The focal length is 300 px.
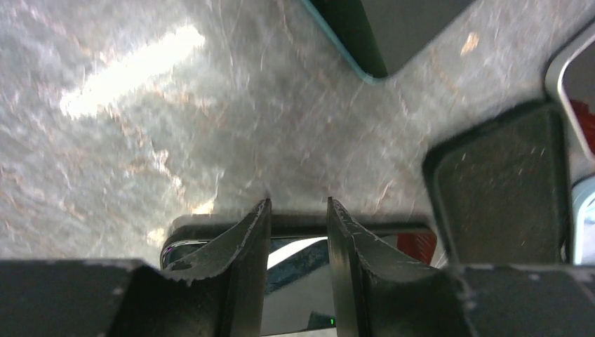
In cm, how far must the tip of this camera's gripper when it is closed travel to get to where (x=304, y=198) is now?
0.6

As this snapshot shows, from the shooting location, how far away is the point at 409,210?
0.551 ft

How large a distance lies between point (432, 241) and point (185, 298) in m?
0.16

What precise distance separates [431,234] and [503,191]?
47 millimetres

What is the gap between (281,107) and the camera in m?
0.13

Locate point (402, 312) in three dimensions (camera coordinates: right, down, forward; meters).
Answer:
(0.015, 0.022, 0.046)

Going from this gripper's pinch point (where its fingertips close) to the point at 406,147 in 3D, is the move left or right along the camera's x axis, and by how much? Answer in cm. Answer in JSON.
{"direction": "right", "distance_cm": 5.4}

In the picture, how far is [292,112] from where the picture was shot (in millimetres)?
135

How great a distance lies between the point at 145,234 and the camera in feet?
0.48

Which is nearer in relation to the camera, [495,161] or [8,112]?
[8,112]

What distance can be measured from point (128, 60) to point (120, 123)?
25mm

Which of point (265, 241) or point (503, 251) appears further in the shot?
point (503, 251)

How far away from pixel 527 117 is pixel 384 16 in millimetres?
95

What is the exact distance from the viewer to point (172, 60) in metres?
0.12

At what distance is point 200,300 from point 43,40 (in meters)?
0.12

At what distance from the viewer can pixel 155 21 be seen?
112mm

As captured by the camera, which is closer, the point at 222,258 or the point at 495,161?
the point at 222,258

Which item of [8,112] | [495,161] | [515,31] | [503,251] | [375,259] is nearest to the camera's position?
[375,259]

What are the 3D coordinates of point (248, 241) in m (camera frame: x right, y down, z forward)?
(-0.016, 0.022, 0.092)

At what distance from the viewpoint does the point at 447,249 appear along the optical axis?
0.18m

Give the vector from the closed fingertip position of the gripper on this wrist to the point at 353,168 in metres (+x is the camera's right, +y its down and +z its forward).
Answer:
(0.027, -0.019, 0.002)

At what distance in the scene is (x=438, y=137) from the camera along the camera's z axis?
0.15 meters

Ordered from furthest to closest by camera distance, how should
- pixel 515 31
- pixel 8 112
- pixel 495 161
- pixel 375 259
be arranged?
1. pixel 495 161
2. pixel 515 31
3. pixel 8 112
4. pixel 375 259

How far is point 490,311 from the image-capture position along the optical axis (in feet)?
0.10

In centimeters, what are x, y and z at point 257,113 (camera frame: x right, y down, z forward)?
(-2.0, -2.4, 13.2)

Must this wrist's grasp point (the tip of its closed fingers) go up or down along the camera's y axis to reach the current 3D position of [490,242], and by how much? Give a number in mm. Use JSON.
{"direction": "down", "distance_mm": 26}

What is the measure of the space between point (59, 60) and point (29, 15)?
15 mm
